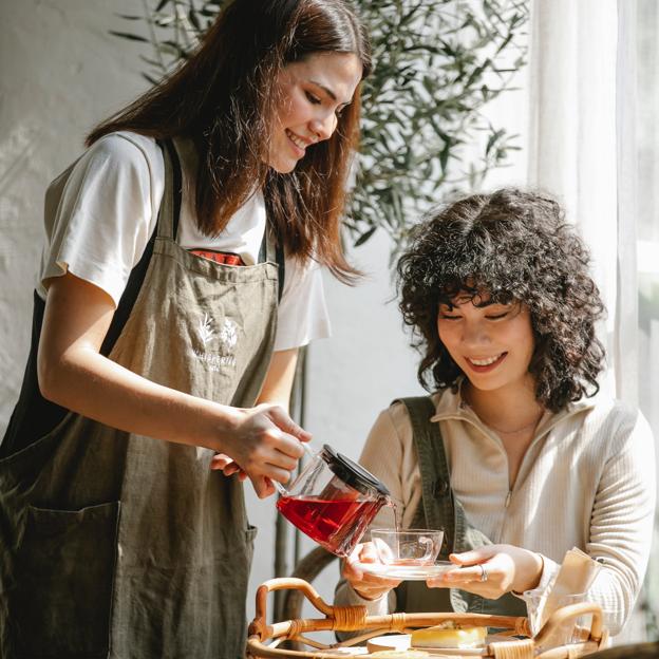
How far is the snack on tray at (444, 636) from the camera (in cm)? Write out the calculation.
Endpoints: (411, 637), (486, 637)
Real size ≈ 8.9 cm
Apparent size = 486 − 411 = 75 px
Focal length ≈ 1590 px
Distance from the camera = focal length × real size / apparent size = 1590 × 8.9 / 75 = 188.7 cm
